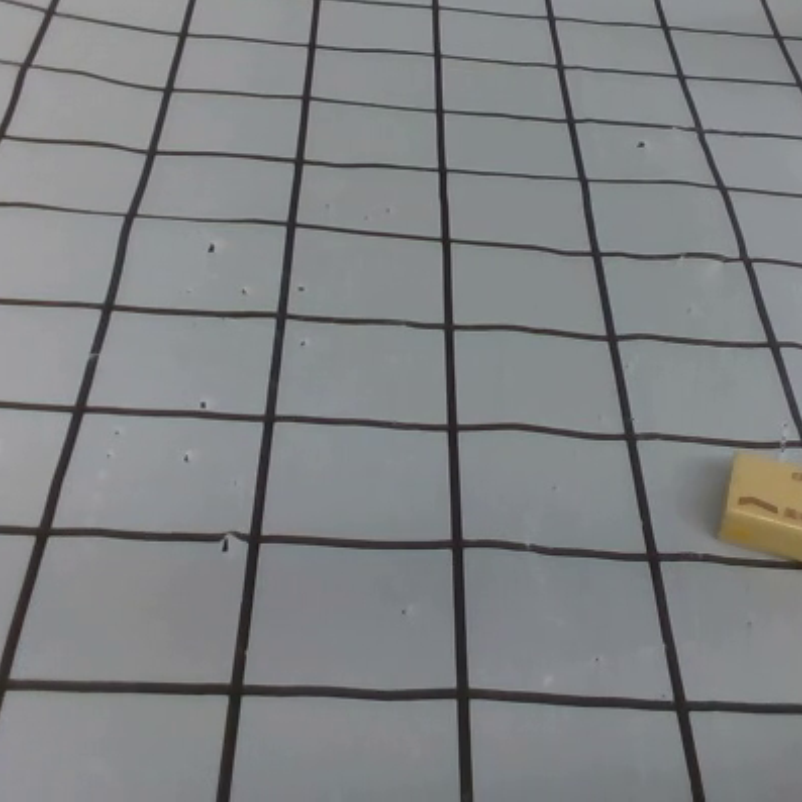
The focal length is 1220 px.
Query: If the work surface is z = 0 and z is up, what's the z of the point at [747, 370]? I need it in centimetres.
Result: Approx. 0.0 centimetres
